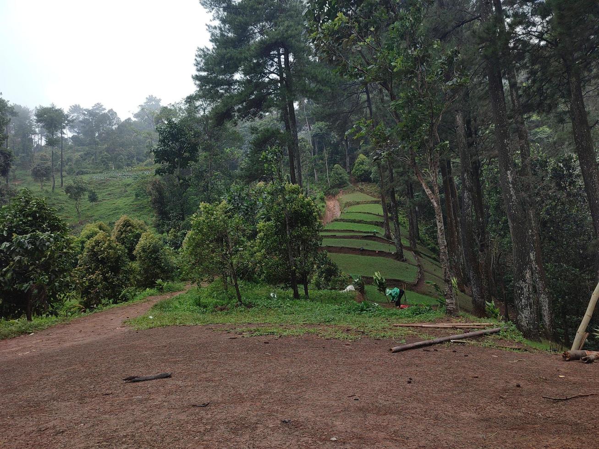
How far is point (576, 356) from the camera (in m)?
4.64
